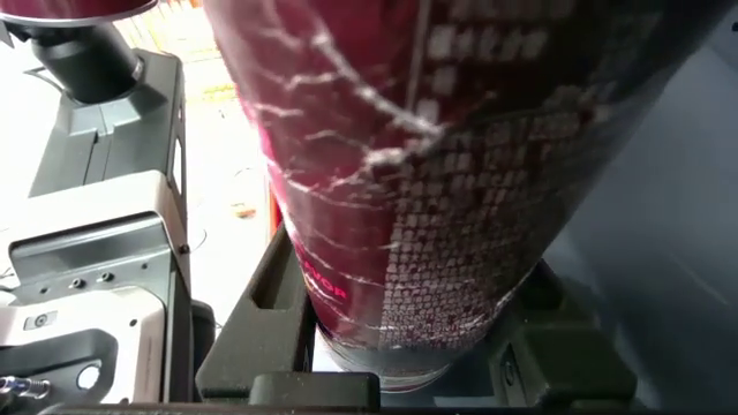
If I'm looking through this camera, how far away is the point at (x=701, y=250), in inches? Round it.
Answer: 7in
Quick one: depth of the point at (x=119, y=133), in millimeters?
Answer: 401mm
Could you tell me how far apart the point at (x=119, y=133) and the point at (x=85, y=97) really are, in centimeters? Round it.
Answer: 6cm
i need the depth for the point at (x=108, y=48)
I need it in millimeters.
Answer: 388mm
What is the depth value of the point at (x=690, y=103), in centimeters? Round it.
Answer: 23cm
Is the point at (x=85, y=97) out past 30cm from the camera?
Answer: yes
